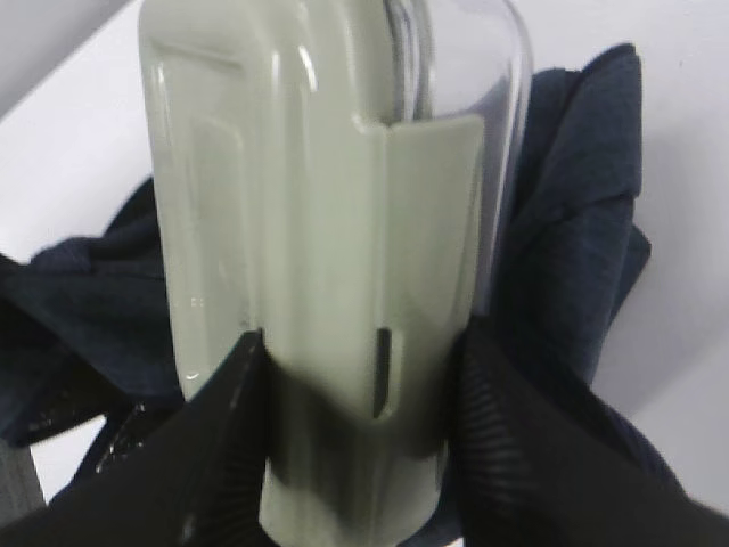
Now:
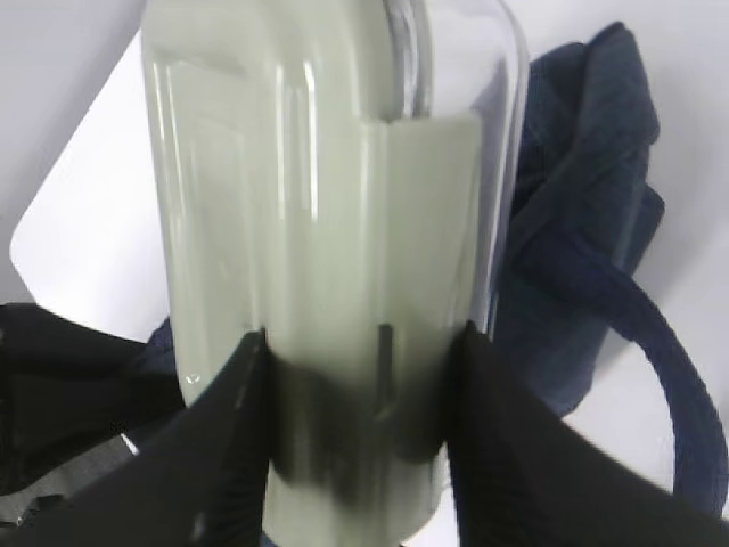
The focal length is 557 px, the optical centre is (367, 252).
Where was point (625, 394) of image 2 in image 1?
hidden
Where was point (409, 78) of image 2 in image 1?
moved
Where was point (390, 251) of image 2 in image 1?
moved
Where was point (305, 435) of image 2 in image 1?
moved
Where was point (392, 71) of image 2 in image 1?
moved
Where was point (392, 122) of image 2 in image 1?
moved
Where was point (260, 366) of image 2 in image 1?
on the gripper
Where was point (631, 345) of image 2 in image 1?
hidden
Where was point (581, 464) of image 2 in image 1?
on the gripper
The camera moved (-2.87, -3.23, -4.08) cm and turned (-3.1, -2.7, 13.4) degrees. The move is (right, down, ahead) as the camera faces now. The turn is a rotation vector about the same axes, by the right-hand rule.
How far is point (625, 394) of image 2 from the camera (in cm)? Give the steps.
Match in image 1: hidden, so can't triangulate
Estimated depth ~ 30.0 cm
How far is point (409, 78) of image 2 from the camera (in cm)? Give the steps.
Match in image 1: it moved, so can't triangulate
Estimated depth ~ 9.8 cm
